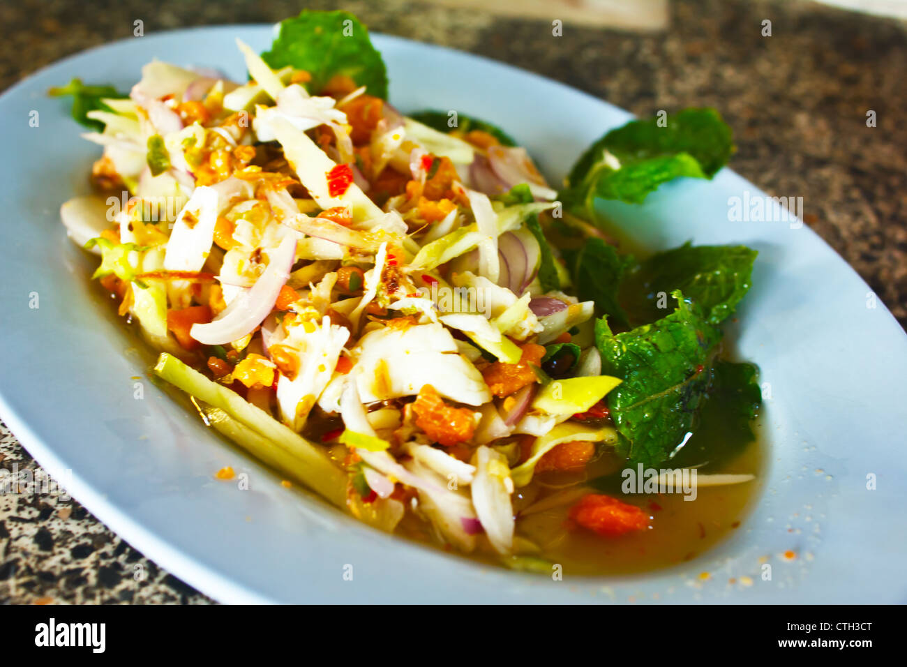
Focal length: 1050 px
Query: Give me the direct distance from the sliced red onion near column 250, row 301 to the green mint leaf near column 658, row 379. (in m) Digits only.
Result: 0.098
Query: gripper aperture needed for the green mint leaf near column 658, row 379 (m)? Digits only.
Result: 0.025
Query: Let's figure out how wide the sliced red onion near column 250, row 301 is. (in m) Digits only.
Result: 0.008
